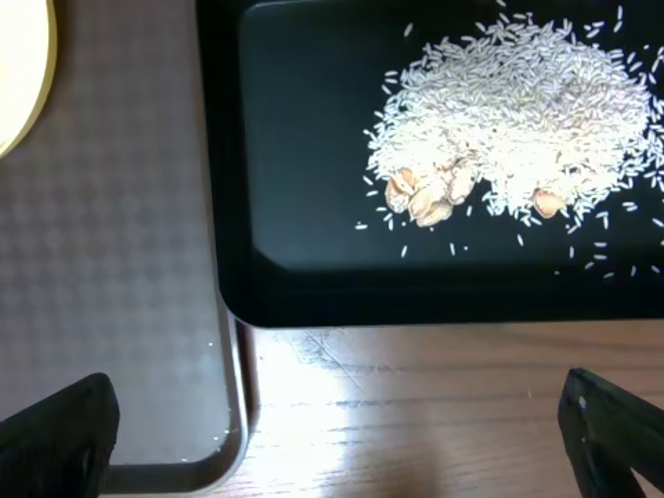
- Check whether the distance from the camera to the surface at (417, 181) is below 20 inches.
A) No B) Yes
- B)
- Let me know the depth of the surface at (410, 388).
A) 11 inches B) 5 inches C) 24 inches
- A)
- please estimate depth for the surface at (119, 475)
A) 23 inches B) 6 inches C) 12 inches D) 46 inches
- C)
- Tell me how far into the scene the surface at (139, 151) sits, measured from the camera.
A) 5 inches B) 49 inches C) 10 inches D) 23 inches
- C)
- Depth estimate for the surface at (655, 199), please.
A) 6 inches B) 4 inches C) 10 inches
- C)
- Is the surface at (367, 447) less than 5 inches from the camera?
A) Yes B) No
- B)
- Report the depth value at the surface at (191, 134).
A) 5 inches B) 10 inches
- B)
